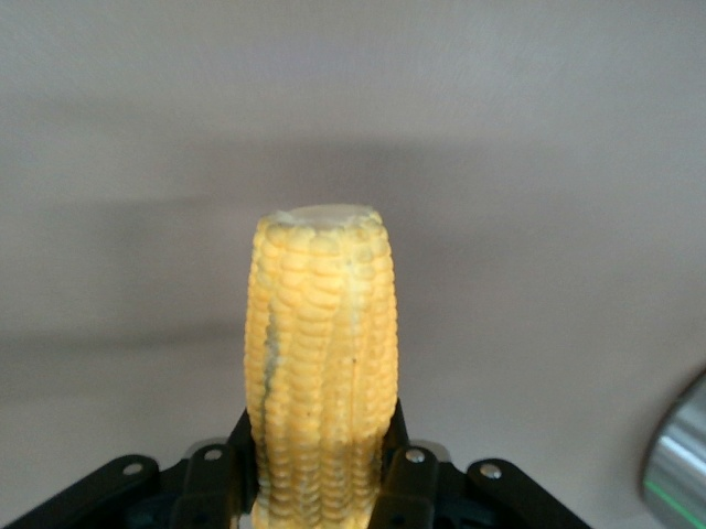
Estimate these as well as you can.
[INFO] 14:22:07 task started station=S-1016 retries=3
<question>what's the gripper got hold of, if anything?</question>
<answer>It's holding a piece of corn on the cob.</answer>
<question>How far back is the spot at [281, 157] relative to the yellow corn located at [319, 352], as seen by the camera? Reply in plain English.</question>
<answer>0.079 m, approximately.</answer>
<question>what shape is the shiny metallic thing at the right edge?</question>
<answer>Rounded, like a cylinder</answer>
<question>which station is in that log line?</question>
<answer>The station is S-1016.</answer>
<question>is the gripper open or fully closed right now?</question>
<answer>It's partly open, with its fingers held apart.</answer>
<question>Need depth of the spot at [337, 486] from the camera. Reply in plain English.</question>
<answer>About 0.136 m.</answer>
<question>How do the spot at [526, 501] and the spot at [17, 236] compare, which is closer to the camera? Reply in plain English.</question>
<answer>Going with the spot at [526, 501].</answer>
